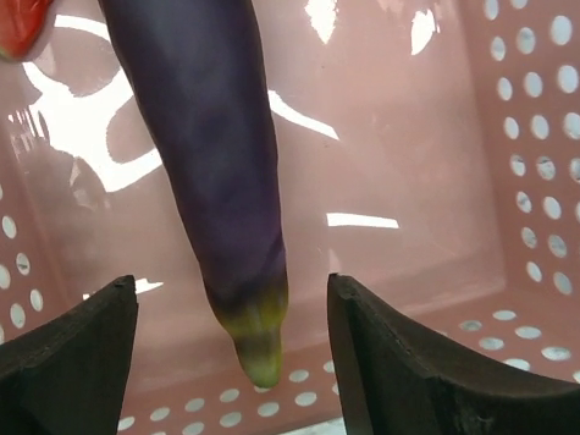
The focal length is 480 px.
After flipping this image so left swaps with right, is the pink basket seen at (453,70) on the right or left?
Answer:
left
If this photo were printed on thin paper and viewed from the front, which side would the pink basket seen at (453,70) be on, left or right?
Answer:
right
